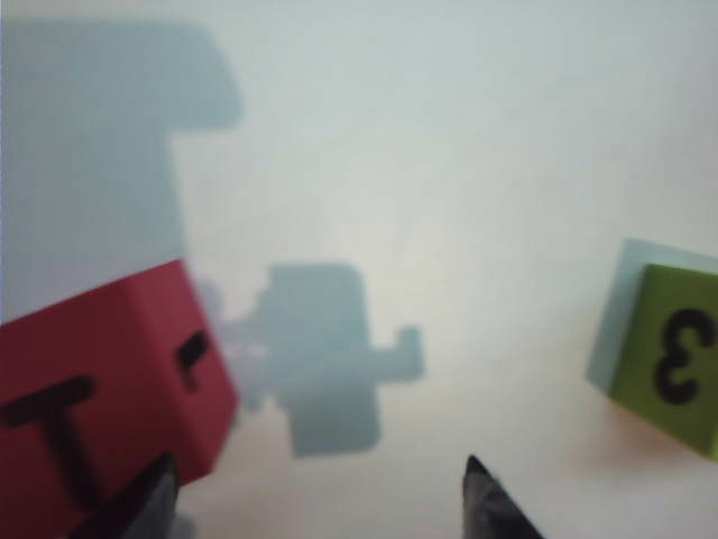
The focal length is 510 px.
If the box drawn around the red block at x=113, y=376 is expanded until it covers the green block at x=666, y=373 too, which vertical edge of the box stays where it was, the left or right one? left
With focus locked on the red block at x=113, y=376, does the green block at x=666, y=373 sit behind the focus or in front of the focus? behind the focus
To centre the red block at x=113, y=376, which direction would be productive to pan, right or left? left
For someone behind the camera facing the same way, is the green block at x=666, y=373 on their left-hand side? no
